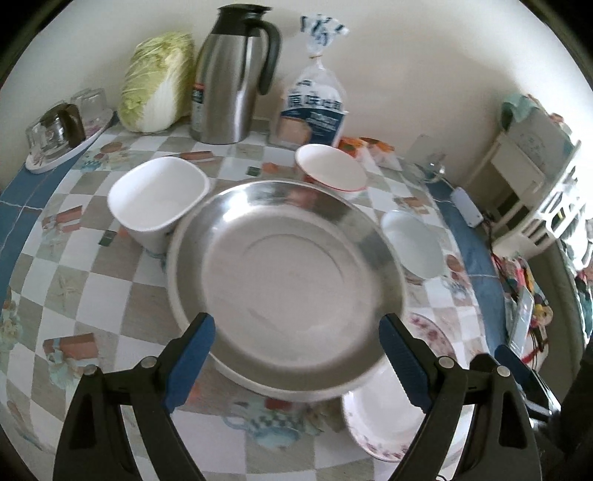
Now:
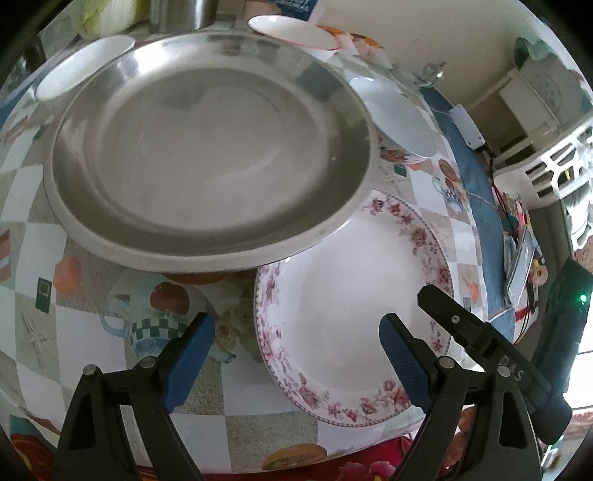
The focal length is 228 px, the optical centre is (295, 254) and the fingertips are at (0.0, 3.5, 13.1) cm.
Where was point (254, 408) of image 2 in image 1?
[335, 461]
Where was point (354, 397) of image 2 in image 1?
[396, 445]
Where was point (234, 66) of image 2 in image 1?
[297, 217]
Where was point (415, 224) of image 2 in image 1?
[430, 328]
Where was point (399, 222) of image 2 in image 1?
[419, 329]
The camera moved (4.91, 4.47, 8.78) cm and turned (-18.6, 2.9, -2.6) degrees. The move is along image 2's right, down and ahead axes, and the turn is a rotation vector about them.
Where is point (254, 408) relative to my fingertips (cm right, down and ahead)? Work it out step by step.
Same point in image 1: (335, 461)
Lens distortion: too large to triangulate
Depth by eye: about 12.6 cm
Right of the camera: about -2.7 cm
Down from the camera: about 10.4 cm
Offset = (right, down, depth) - fingertips = (-2.7, 10.4, 12.6) - (0.0, 3.5, 13.1) = (-2.7, 6.9, -0.5) cm
Would the fingertips close on that exact spot? no
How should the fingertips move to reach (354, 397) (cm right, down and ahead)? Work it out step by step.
Same point in image 1: (396, 445)
Lens distortion: too large to triangulate
Depth by eye: about 14.0 cm
Right of the camera: about 4.3 cm
Down from the camera: about 10.6 cm
Offset = (right, down, depth) - fingertips = (4.3, 10.6, 14.0) - (0.0, 3.5, 13.1) = (4.3, 7.1, 0.9) cm
Would the fingertips close on that exact spot? no
